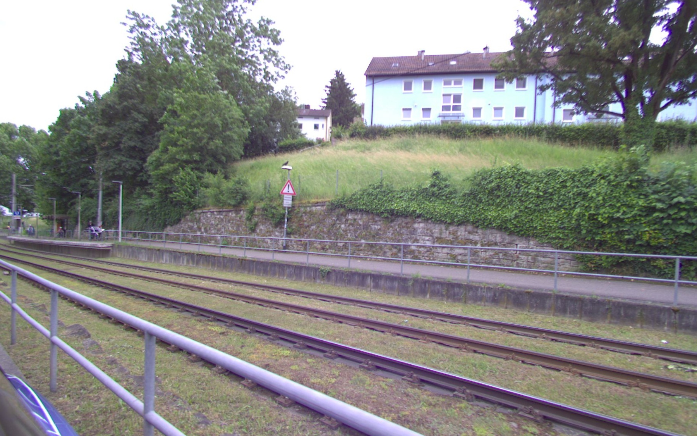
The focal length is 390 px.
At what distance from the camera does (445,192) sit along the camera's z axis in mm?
13353

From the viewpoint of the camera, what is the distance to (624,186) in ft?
31.7

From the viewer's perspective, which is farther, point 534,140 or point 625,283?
point 534,140

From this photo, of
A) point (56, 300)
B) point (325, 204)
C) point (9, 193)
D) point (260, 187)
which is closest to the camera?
point (56, 300)

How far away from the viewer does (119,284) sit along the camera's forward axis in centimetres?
1467

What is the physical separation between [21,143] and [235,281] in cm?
9046

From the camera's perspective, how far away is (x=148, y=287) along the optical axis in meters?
13.6

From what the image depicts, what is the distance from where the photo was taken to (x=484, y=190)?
40.5ft

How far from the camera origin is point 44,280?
54.2 feet

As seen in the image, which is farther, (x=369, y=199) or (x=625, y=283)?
(x=369, y=199)

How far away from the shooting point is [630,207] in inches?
374

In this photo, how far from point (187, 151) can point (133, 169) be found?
7.98m

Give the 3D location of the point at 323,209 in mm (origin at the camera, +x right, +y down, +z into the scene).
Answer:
(-1153, -393, 17503)

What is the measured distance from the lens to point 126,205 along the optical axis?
3360cm

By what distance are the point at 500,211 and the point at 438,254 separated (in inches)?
99.3

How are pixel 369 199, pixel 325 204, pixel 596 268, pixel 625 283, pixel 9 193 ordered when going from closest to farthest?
pixel 625 283, pixel 596 268, pixel 369 199, pixel 325 204, pixel 9 193

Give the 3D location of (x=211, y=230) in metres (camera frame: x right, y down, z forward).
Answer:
(-8.40, 0.71, 23.69)

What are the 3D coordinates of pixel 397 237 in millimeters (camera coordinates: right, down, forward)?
(1857, 702, 14491)

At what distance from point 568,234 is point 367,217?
24.0ft

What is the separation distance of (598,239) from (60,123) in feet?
171

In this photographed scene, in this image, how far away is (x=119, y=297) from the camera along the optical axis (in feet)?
40.3

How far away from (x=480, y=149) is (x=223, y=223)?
643 inches

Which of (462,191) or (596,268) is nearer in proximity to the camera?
(596,268)
